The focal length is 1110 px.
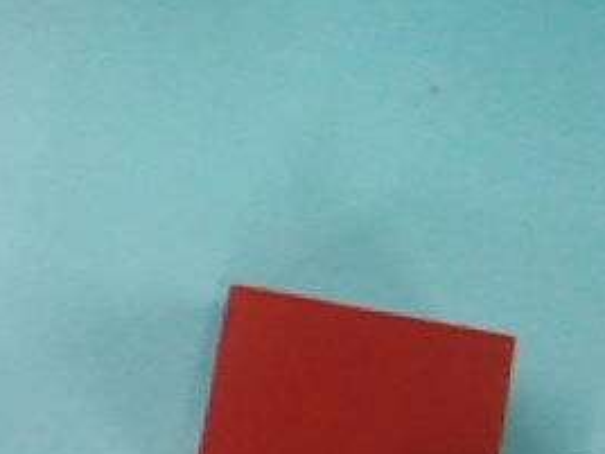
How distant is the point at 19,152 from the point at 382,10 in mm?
63

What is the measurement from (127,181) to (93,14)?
0.028 metres

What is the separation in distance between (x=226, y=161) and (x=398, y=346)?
0.052 metres

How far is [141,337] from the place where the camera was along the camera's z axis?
17.3 cm

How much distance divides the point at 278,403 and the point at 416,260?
1.93 inches

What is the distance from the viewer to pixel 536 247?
0.180 m

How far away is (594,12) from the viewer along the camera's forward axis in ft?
0.610

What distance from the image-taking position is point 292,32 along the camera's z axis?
0.594 feet

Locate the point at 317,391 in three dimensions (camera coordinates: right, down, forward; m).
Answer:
(0.002, 0.020, 0.138)

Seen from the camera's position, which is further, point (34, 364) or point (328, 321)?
point (34, 364)

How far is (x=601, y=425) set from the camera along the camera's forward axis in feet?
0.582

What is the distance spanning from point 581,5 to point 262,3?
0.171ft

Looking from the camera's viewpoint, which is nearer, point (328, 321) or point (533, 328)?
point (328, 321)

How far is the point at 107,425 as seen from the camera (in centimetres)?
17.2

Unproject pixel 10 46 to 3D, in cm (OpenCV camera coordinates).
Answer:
(-4.6, -2.9, 17.7)

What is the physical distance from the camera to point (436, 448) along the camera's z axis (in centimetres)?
13.7

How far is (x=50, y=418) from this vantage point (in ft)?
0.561

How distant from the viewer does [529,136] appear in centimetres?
18.2

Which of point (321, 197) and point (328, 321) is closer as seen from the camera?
point (328, 321)

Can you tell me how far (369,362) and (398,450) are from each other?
1.1 cm

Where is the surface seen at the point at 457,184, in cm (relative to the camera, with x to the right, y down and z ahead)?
(2.5, -0.7, 18.0)
